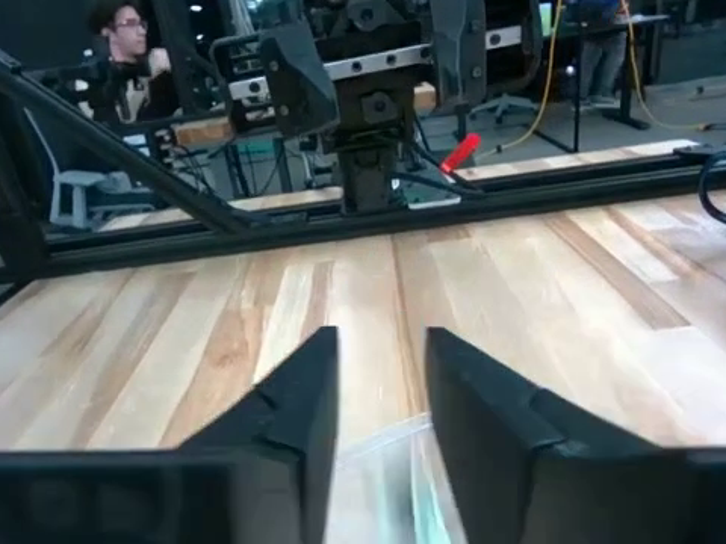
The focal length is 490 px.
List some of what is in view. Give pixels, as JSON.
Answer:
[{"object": "person", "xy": [130, 61]}]

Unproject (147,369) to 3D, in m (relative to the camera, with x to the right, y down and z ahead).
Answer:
(-0.144, 0.065, 0.323)

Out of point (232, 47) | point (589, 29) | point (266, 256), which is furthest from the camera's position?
point (589, 29)

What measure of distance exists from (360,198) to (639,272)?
240 mm

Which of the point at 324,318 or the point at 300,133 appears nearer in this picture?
the point at 300,133

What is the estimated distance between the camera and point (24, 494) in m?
0.035

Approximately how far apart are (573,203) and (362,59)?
27.9cm

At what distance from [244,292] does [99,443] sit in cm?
16.8

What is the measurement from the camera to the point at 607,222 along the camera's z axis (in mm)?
433

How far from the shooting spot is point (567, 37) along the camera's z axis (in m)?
3.234

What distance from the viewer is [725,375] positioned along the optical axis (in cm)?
25.4

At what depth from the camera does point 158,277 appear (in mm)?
454

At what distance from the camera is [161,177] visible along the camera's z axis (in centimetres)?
45.5

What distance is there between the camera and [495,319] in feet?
1.063

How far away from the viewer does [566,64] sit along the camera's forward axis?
334.1 cm

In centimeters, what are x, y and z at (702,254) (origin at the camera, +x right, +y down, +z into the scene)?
(24.5, -1.3, 36.2)

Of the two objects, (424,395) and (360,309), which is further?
(360,309)

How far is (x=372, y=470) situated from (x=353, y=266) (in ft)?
0.717
